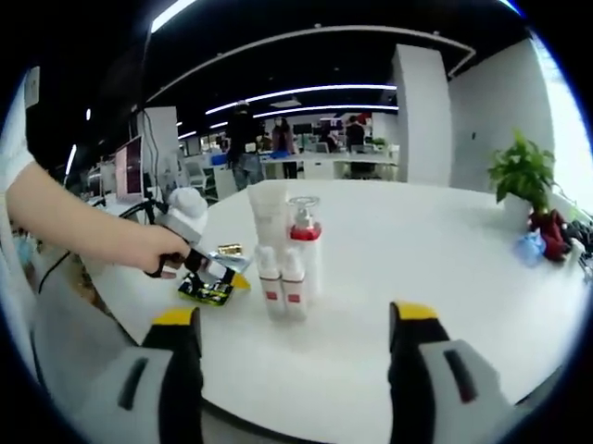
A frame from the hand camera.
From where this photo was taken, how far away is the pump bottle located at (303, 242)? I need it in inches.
Looks like 9.7 inches.
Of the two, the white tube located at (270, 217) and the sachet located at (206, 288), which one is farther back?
The sachet sits farther back.
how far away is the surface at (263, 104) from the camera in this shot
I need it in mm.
Roughly 4917 millimeters from the viewpoint.
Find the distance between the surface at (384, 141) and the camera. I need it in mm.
4258 millimeters.
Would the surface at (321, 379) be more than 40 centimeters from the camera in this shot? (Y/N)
N
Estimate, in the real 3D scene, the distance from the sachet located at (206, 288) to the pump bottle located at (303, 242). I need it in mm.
My estimate is 225 millimeters.
